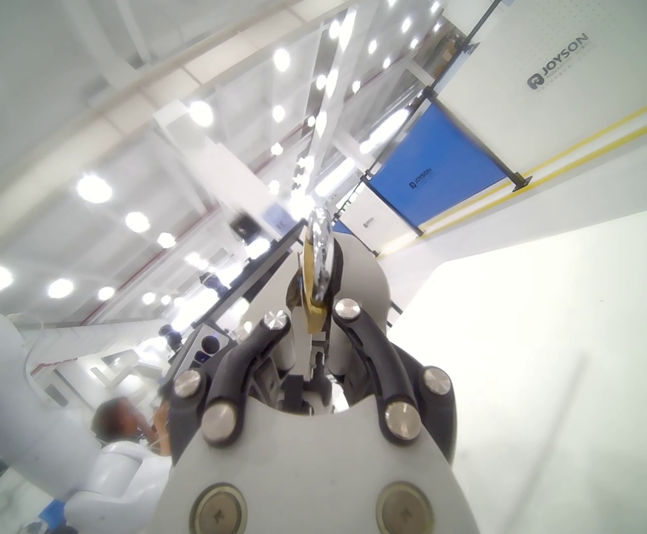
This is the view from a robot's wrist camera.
3D distance between the point at (189, 60) and the point at (418, 194) (cm):
327
3D distance between the point at (475, 509) and the point at (437, 18) (cm):
874
3D distance between the point at (365, 56) and the point at (257, 220) (cm):
466
the point at (330, 195) distance to camera (cm):
688
